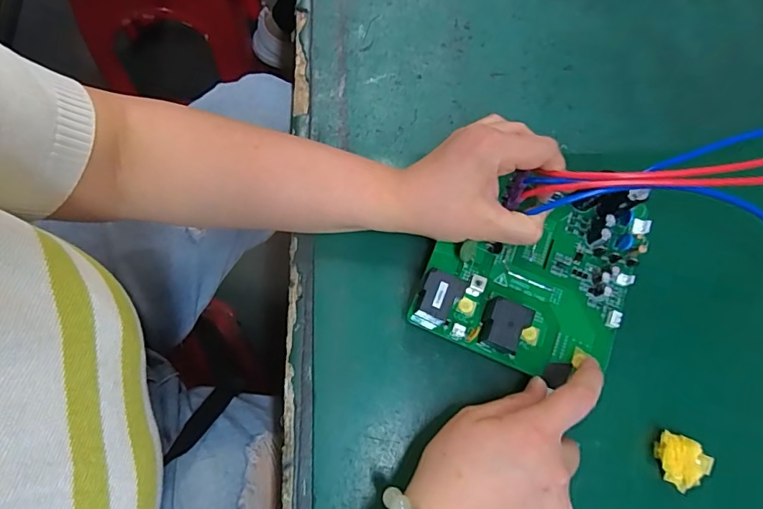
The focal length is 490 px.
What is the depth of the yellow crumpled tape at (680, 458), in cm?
33.4
